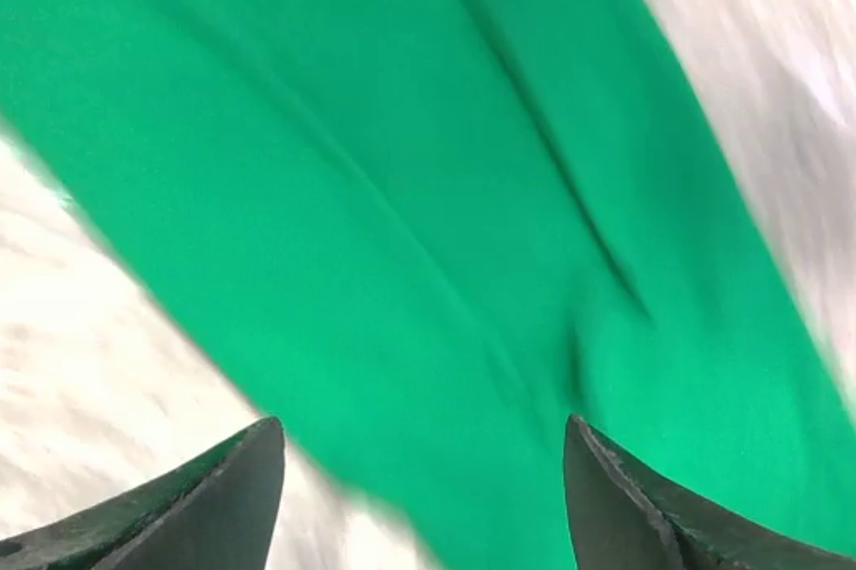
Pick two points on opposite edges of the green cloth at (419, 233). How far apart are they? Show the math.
Real size ≈ 27.2 cm
Endpoints: (247, 394), (650, 19)
Size in the image = √((650 - 247)² + (394 - 19)²) = 550 px
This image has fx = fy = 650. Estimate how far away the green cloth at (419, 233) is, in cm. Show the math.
Distance from the camera = focal length × real size / size in the image = 650 × 27.2 / 550 = 32.1 cm
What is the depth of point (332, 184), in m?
0.288
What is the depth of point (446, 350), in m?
0.310
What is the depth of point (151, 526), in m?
0.086
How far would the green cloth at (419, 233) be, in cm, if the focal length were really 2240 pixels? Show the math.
Distance from the camera = focal length × real size / size in the image = 2240 × 27.2 / 550 = 110.8 cm
